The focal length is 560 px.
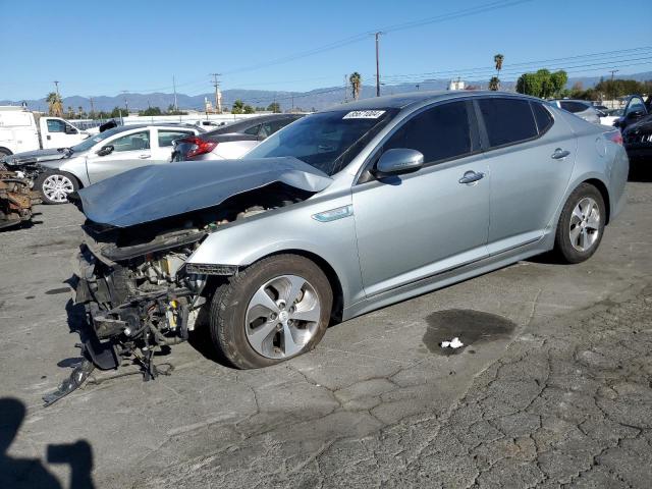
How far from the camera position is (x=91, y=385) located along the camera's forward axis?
11.9ft

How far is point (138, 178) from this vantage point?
4078mm

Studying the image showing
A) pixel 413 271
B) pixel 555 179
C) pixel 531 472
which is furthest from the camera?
pixel 555 179

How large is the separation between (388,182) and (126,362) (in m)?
2.23

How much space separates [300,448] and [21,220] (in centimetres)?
795

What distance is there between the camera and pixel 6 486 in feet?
8.65

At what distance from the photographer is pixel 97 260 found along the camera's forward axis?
3617 mm

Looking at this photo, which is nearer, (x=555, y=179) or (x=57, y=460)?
(x=57, y=460)

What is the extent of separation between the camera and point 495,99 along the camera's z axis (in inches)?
193

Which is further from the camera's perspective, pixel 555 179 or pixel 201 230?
pixel 555 179

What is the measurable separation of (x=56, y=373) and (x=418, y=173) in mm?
2904

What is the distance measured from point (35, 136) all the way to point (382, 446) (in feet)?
69.5

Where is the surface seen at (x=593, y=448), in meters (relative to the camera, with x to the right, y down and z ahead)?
(1.27, 0.97, 2.66)

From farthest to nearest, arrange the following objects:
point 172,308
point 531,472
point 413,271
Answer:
point 413,271 > point 172,308 > point 531,472

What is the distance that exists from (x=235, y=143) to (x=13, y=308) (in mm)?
5628

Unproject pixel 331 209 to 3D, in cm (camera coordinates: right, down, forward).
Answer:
(4, -23, 374)

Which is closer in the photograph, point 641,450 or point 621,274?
point 641,450

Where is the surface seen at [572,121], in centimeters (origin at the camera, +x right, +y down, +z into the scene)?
(233, -116, 532)

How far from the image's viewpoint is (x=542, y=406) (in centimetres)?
305

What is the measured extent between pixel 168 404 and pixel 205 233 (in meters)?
1.04

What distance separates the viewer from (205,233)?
345 cm

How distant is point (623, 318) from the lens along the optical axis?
420 cm

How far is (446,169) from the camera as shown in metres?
4.29
